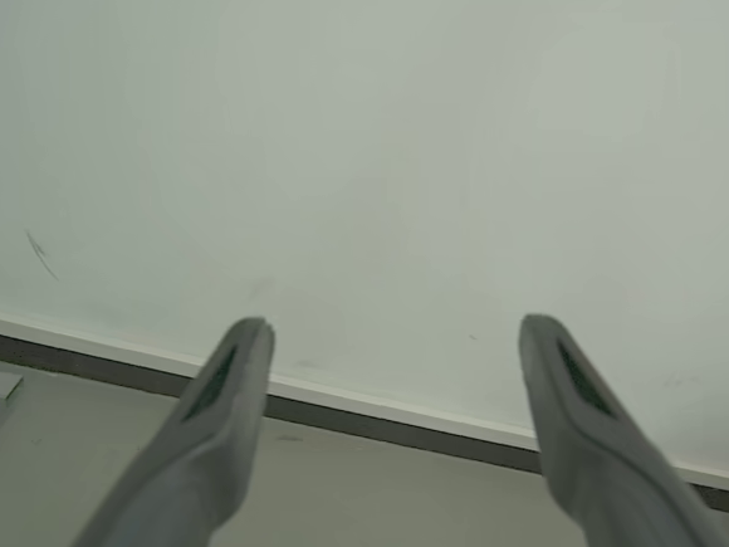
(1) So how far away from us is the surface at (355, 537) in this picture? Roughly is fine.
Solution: 28 inches.
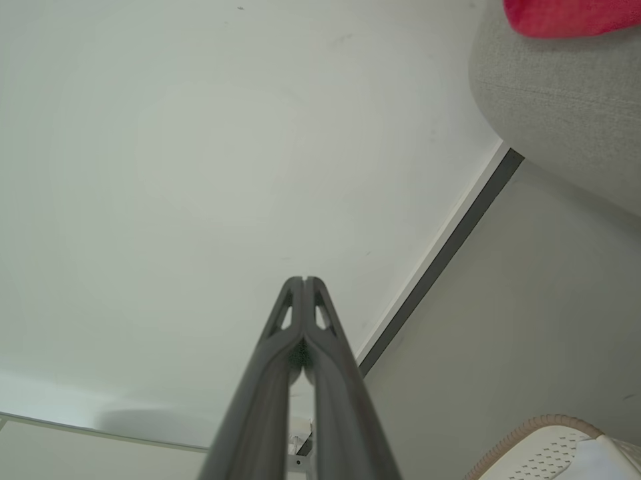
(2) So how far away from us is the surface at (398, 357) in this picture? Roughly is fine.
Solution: 34 inches.
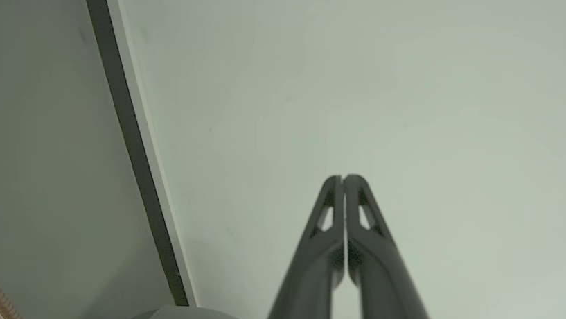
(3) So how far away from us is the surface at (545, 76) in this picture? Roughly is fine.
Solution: 22 inches.
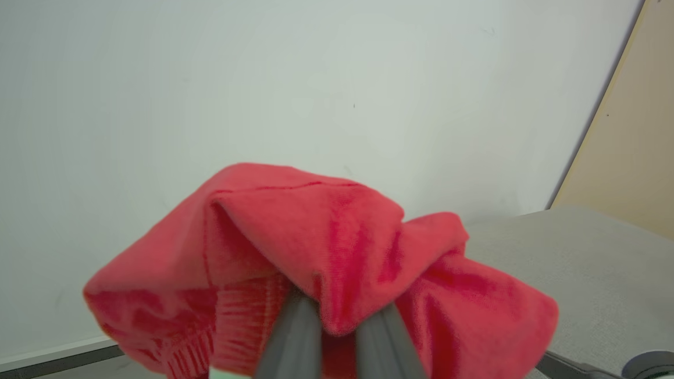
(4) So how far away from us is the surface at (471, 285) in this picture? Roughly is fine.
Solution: 4 inches.
